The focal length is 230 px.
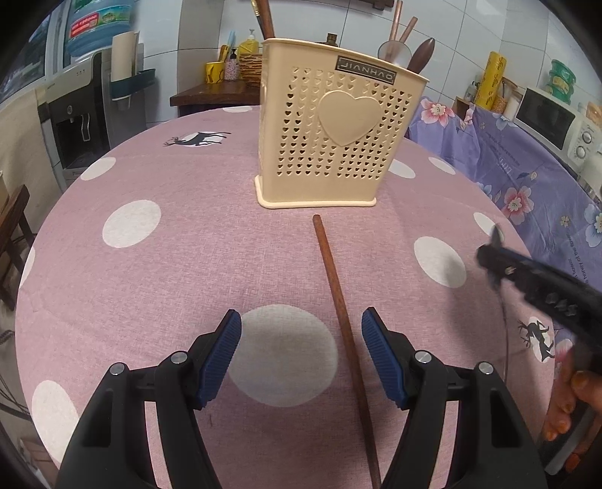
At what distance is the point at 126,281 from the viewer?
14.2cm

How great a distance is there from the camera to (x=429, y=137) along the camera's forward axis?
621 mm

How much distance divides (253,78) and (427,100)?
2.053 feet

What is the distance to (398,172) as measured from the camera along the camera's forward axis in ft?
1.080

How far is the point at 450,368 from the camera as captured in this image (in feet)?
0.209

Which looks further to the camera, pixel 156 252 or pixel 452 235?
pixel 452 235

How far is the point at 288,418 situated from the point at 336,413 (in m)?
0.028

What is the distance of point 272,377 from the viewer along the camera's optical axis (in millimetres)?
121

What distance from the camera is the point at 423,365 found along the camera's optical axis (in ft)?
0.213

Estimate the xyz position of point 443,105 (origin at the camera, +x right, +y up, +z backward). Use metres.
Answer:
(0.502, 0.521, -0.578)

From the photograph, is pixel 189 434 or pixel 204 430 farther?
pixel 204 430

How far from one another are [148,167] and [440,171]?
511 mm

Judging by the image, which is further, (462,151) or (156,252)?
(462,151)

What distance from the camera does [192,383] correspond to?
0.067 meters

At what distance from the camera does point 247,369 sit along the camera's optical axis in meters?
0.122

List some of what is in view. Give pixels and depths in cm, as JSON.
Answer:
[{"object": "cream utensil holder", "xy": [331, 124], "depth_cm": 16.4}]

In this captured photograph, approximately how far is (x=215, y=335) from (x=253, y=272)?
0.076 m

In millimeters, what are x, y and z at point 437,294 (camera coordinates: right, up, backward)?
(122, -38, -180)
